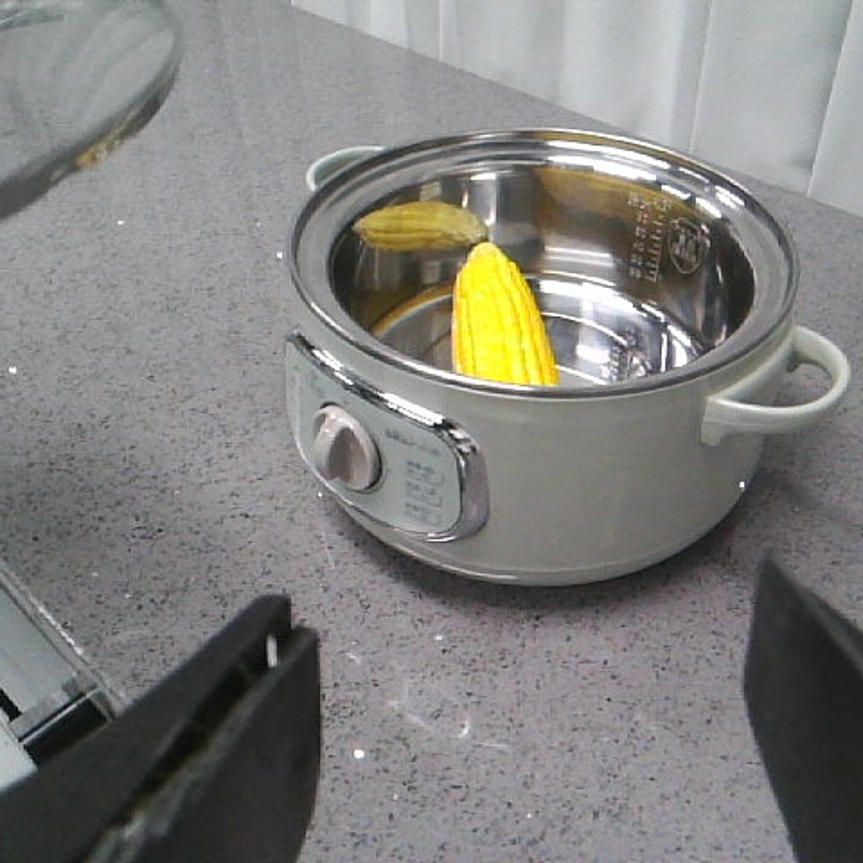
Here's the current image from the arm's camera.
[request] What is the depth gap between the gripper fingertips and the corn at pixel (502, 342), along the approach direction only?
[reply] Around 0.315 meters forward.
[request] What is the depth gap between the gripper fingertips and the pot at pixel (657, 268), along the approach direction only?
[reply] Around 0.399 meters forward.
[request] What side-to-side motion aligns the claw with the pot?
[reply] From here, 0.077 meters right.
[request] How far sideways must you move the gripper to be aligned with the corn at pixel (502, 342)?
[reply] From here, 0.009 meters left.
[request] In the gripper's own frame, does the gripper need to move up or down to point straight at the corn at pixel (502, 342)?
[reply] It's down.
